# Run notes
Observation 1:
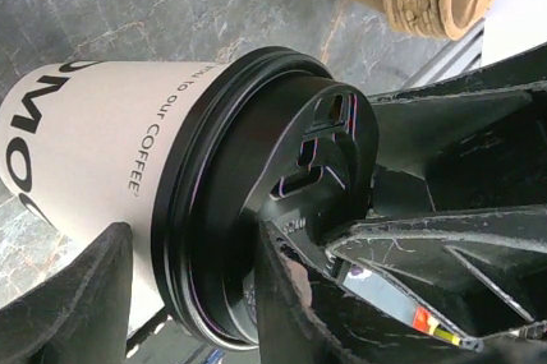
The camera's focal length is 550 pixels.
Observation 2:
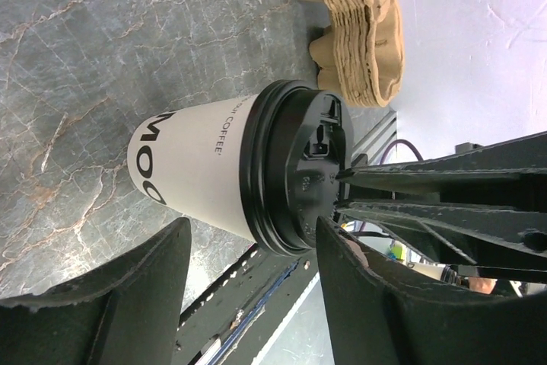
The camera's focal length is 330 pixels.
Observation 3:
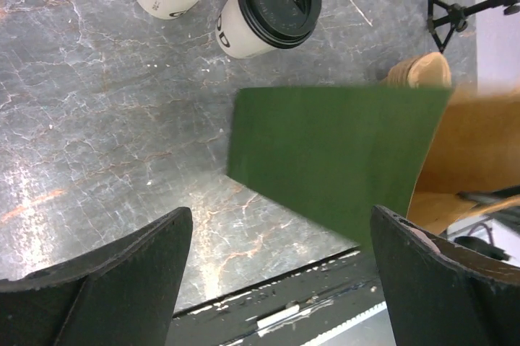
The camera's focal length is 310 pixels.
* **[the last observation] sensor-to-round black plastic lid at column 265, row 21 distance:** 11 inches
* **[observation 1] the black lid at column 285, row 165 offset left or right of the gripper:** right: 1 inch
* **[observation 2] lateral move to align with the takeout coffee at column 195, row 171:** left: 1 inch
